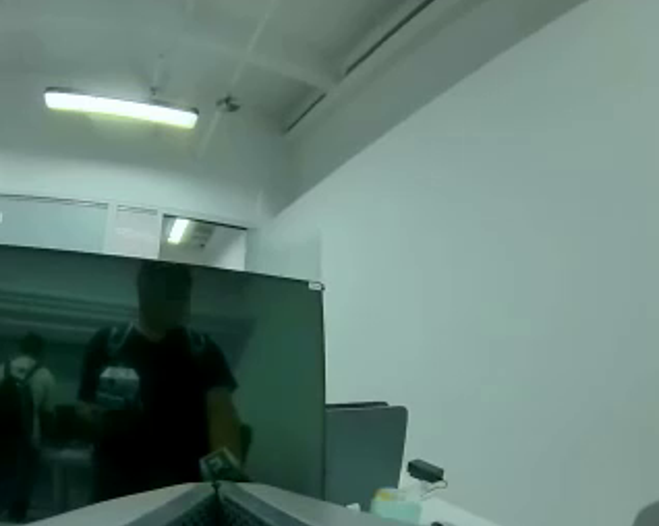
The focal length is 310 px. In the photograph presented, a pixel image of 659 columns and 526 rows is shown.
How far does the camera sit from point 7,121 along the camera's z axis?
212.6 centimetres

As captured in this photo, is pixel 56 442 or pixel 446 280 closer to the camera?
pixel 56 442

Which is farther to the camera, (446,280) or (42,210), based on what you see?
(42,210)

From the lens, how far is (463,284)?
5.752ft

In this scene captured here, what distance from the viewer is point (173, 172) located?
3.157 meters

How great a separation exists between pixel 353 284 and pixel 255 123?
2.693 meters

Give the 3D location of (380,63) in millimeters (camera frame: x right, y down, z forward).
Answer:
(549, -1831, 2898)

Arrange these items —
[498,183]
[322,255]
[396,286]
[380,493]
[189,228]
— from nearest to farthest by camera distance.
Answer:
[380,493]
[498,183]
[396,286]
[322,255]
[189,228]

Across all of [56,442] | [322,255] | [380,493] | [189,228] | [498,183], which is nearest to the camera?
[56,442]

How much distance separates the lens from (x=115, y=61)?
2495mm

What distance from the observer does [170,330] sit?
0.350 m

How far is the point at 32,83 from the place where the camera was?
7.548 feet

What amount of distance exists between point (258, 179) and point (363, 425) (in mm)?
3589

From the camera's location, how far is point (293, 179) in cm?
397.2

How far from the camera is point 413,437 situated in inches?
68.17

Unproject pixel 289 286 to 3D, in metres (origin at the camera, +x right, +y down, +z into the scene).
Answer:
(-0.061, 0.036, 0.489)

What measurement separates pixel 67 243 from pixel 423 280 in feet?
9.935

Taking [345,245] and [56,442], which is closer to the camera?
[56,442]

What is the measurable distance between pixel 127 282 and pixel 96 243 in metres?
2.934

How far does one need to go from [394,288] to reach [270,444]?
1816 millimetres

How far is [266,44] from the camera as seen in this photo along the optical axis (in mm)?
2811

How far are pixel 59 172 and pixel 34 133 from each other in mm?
573

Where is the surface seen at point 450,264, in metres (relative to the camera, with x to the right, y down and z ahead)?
(0.675, -0.007, 1.841)
